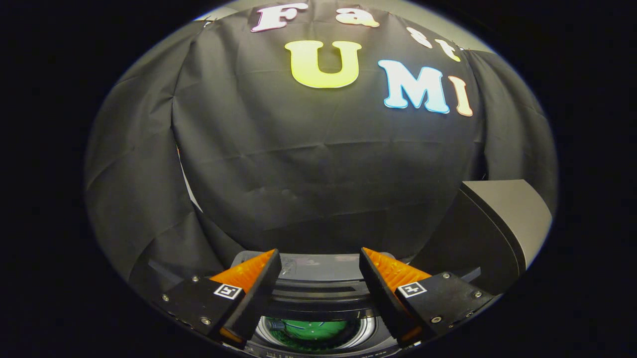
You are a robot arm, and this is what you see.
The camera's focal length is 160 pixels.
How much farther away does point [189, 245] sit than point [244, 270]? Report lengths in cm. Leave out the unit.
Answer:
33.7
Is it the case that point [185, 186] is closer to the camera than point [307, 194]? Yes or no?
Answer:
Yes
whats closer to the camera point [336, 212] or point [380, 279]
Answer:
point [380, 279]
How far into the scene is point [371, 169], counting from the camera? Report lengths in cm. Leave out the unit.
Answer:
69.7
